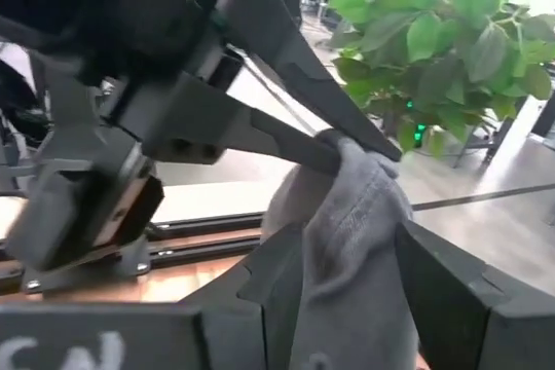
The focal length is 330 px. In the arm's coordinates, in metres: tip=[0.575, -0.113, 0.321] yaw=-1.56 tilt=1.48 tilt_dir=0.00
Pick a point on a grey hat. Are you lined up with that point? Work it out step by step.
Grey hat: pixel (342, 231)
Spot straight below the gripper: (329, 296)
Offset right in the image ≈ 0.000 m
Offset up in the image ≈ 0.011 m
Image right, in the arm's axes = (cos(yaw), sin(yaw)) = (cos(-1.56), sin(-1.56)) = (0.011, -1.000)
Image up, in the arm's axes = (-sin(yaw), cos(yaw)) = (1.000, 0.011)
Move = offset right × image right + offset up × image up = 0.000 × (0.011, -1.000) + 0.011 × (1.000, 0.011) = (0.011, 0.000) m
New position = tip + move = (0.575, -0.113) + (0.011, 0.000) = (0.586, -0.113) m
Distance to move = √(0.011² + 0.000²) = 0.011 m
Lined up (within 0.02 m)? 0.011 < 0.02, so yes
